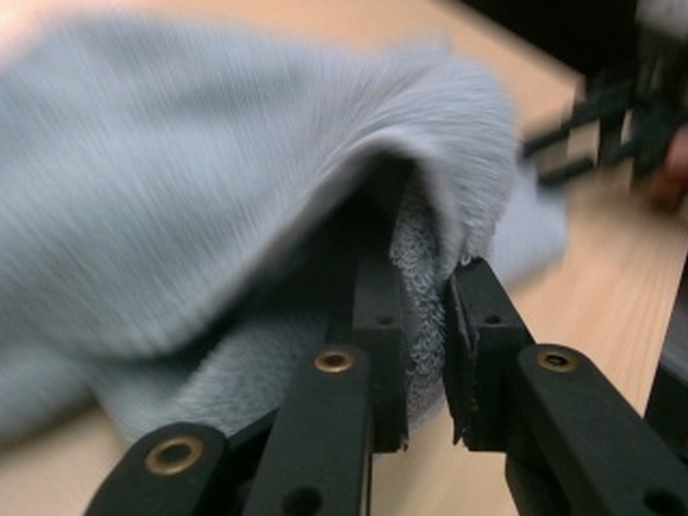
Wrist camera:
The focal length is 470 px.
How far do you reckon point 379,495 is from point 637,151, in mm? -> About 284 mm apart.
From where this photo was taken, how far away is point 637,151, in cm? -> 30.7 cm or so.
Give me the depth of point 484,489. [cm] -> 18.1 cm, roughly.
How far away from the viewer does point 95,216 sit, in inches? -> About 6.4 in.
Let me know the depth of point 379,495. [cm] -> I'd say 16.9 cm.
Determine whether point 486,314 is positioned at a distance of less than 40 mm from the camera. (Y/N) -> N.
